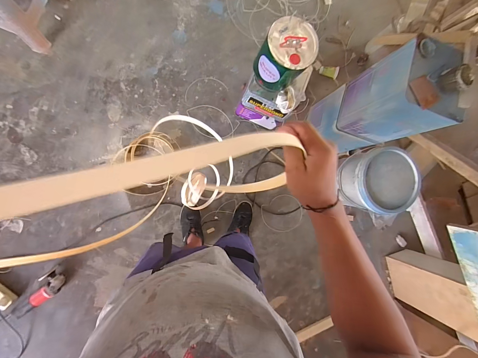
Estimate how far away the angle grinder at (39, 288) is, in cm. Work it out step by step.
Edge pixels: (4, 312), (62, 271)
Physical size ≈ 32.3 cm
Size in the image = √((62 - 4)² + (312 - 271)²) = 71 px
Focal length ≈ 250 px
Distance = focal length × physical size / size in the image = 250 × 32.3 / 71 = 113.7 cm
